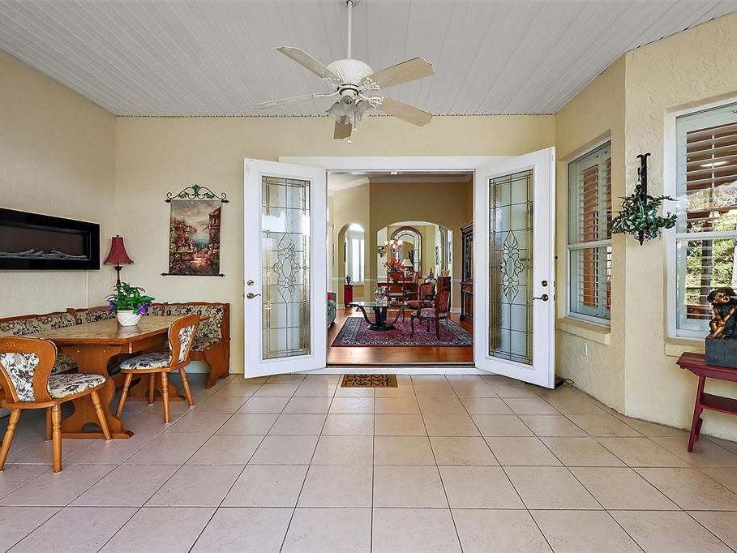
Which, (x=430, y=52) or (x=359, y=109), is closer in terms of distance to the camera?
(x=359, y=109)

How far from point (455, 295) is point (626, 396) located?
24.3 feet

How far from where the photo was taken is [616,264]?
349 centimetres

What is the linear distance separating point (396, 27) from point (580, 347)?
11.0 feet

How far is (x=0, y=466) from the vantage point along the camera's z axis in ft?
8.33

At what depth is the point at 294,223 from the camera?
4.60 meters

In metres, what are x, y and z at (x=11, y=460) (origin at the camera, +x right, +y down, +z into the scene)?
(-2.33, 1.21, 2.69)

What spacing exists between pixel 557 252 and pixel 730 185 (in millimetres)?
1735

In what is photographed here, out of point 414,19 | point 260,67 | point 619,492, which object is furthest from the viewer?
point 260,67

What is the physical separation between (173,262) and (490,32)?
3.97m

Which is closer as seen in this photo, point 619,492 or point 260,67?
point 619,492

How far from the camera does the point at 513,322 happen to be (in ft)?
14.4

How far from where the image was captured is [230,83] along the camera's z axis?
3904mm

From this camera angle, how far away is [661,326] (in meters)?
3.19

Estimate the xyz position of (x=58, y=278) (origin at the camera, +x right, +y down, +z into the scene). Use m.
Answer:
(-3.02, 0.02, 4.01)

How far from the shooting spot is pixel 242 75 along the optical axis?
146 inches

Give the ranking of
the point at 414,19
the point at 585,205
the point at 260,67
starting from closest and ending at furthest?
the point at 414,19 < the point at 260,67 < the point at 585,205

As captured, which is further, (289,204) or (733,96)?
(289,204)

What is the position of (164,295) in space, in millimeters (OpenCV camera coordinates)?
(-2382, 221, 4770)

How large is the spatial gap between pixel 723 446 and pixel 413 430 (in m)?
2.18

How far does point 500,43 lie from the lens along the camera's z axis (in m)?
3.18

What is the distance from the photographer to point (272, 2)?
8.85 feet

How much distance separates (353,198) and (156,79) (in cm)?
785
